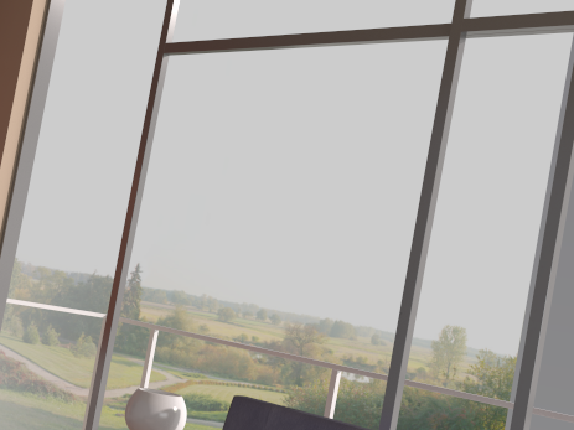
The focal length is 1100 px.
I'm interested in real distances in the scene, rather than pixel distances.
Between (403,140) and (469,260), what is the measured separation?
9.53 feet

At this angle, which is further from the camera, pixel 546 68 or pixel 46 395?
pixel 546 68

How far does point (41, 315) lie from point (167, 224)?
3176 mm

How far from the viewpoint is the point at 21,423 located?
72.3ft

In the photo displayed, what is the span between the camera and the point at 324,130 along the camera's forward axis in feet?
76.2

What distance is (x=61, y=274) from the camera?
880 inches

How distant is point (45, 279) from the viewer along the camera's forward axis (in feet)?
73.1

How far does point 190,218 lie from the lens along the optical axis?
22.8 meters

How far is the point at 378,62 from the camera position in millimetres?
23483

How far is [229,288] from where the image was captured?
2276cm

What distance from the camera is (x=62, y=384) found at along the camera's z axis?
2219 centimetres

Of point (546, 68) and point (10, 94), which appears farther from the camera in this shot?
point (546, 68)

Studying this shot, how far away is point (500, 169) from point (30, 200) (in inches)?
390

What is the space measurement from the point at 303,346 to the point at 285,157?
3.96 metres

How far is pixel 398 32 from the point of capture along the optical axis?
423 cm

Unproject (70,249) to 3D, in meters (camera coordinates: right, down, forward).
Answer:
(-4.45, 0.71, 22.41)

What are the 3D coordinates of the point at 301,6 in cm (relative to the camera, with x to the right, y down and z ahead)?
(31, -437, 2336)

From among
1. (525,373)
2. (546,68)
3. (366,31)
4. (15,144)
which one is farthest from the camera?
(546,68)

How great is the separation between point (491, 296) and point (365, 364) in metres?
3.08

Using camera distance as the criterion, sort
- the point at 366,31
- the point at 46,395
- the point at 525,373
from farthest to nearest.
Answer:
1. the point at 46,395
2. the point at 366,31
3. the point at 525,373

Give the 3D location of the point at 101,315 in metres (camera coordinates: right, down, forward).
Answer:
(-1.07, 0.58, 6.27)

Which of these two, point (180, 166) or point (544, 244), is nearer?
point (544, 244)

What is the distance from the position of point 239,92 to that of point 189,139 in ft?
4.78
